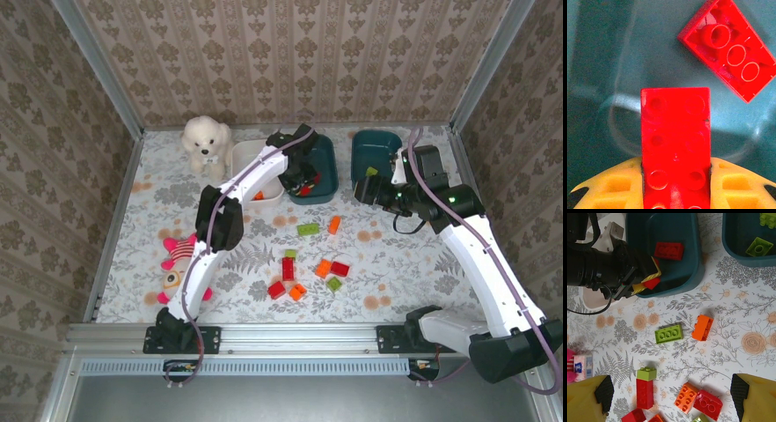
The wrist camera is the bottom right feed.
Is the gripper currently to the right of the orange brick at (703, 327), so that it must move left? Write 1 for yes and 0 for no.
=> 0
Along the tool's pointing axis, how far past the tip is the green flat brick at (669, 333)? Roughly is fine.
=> 0.26 m.
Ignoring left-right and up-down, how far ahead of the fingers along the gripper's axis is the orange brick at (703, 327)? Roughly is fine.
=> 0.21 m.
